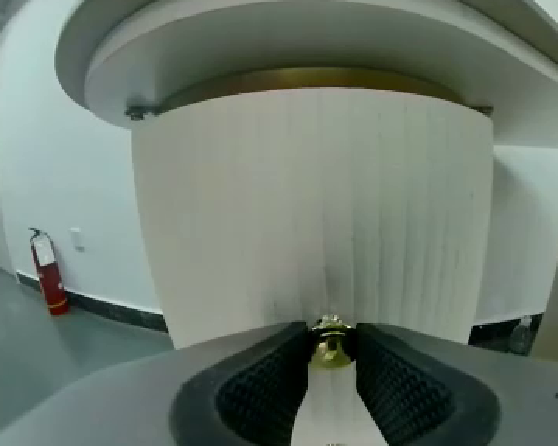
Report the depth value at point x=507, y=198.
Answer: 50.1cm
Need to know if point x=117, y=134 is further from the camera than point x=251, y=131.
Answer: Yep
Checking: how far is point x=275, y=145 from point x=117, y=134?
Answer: 101.9cm
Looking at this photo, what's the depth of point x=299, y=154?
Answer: 10.6cm
